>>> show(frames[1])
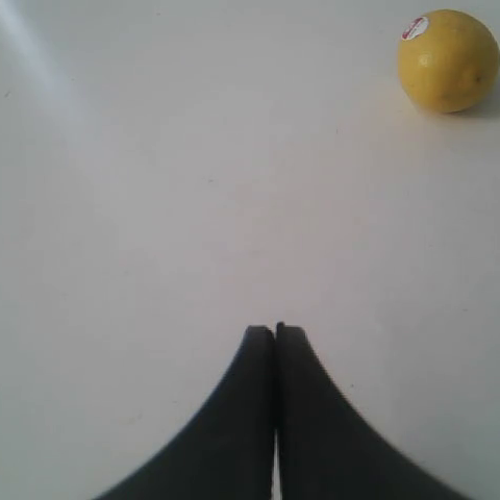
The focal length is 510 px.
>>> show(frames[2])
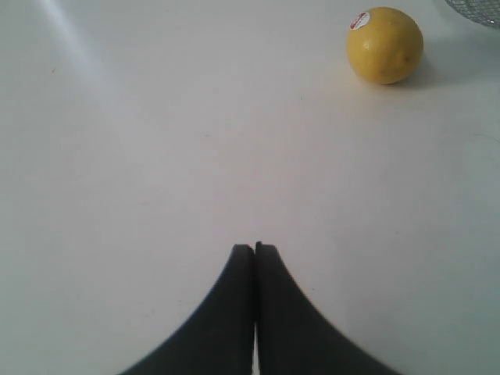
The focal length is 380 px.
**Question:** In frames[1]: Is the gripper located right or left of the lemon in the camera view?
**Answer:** left

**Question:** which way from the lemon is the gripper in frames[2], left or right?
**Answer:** left

